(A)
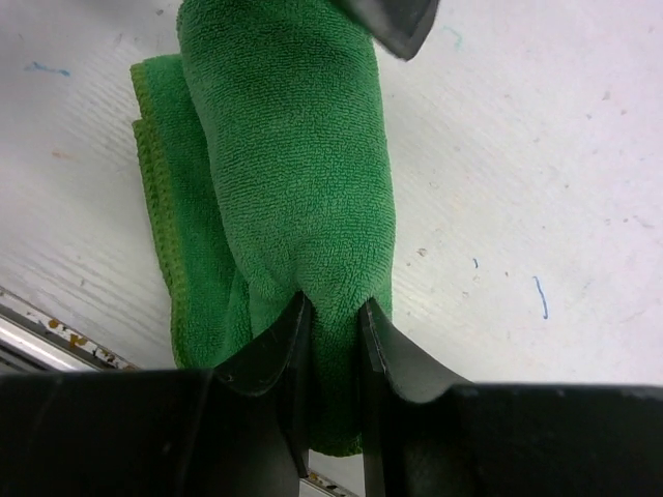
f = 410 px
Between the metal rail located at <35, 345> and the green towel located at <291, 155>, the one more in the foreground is the green towel.
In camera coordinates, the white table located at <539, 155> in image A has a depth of 23 cm.
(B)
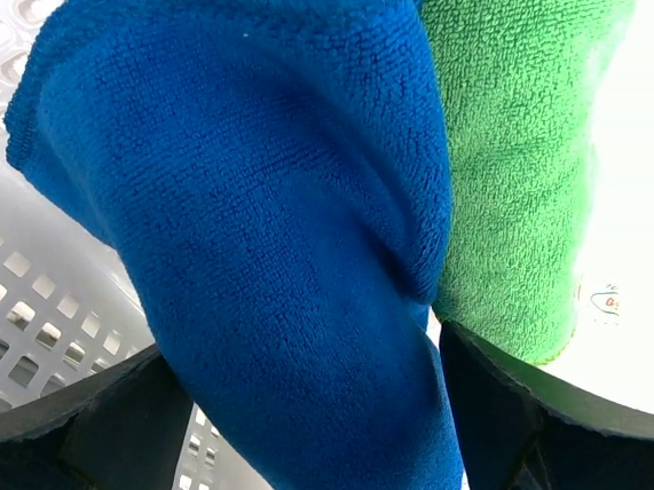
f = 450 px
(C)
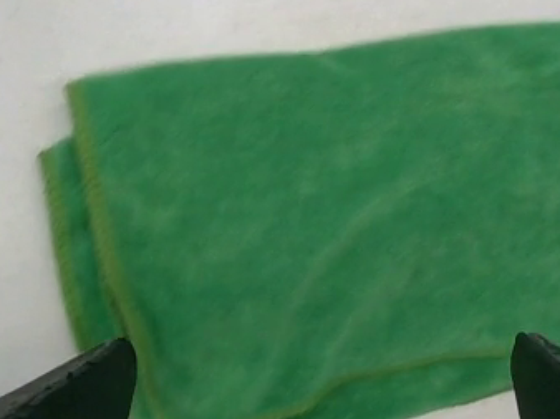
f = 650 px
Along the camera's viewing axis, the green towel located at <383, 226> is 28 cm out.
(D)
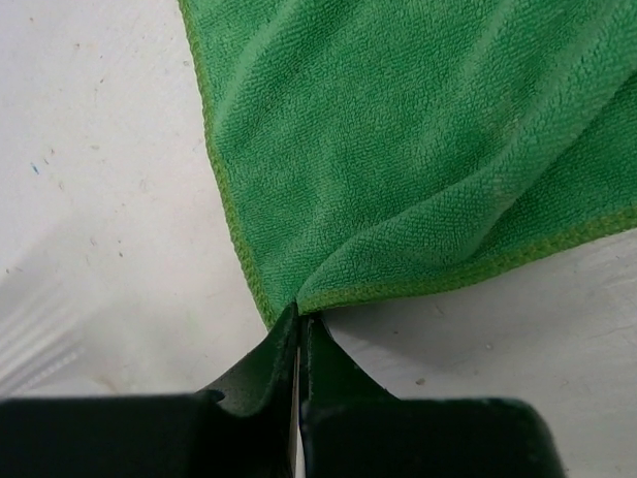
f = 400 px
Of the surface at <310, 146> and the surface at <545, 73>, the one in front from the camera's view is the surface at <545, 73>.
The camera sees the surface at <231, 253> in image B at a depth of 9 cm.
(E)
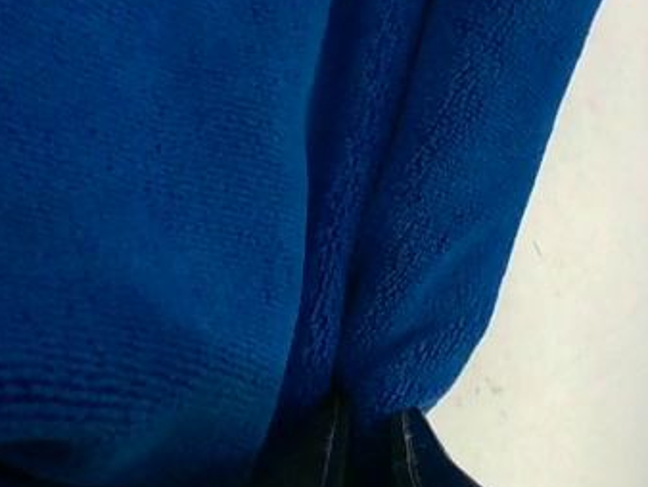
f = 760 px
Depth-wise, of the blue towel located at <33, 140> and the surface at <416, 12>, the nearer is the blue towel located at <33, 140>.
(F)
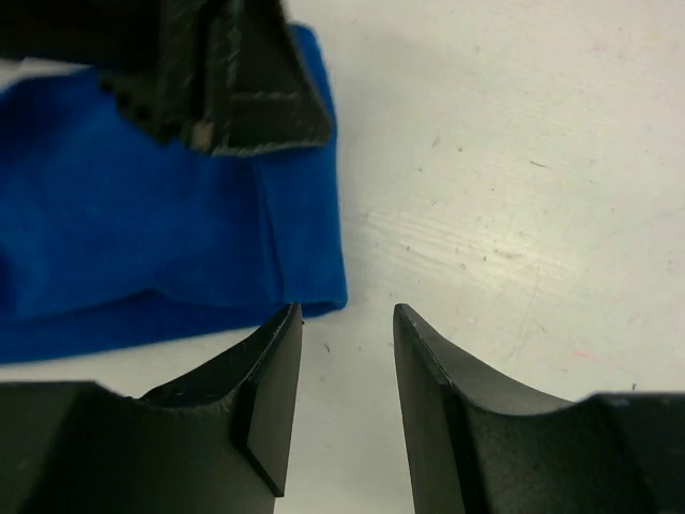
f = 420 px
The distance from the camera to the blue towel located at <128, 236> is 24 cm.
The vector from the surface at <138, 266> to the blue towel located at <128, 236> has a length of 2 cm.
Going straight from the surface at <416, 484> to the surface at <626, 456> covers 8 cm.
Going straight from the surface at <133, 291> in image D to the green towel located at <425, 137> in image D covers 15 cm.
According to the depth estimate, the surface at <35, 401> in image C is 11 cm from the camera.
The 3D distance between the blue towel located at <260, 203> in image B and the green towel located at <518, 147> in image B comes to 6 cm.
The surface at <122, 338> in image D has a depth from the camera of 21 cm.
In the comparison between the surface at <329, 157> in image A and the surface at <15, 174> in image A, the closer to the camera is the surface at <329, 157> in image A.
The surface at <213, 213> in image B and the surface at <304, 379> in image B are 4 cm apart.
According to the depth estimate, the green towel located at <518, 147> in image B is 11 cm from the camera.
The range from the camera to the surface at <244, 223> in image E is 11 cm.
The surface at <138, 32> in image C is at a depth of 27 cm.
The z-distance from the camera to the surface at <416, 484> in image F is 10 cm.
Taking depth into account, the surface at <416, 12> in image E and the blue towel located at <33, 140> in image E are 8 cm apart.
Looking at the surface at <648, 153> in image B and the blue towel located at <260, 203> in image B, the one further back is the surface at <648, 153> in image B.
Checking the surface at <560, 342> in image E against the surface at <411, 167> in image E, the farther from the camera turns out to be the surface at <560, 342> in image E.
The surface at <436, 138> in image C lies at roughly 28 cm from the camera.
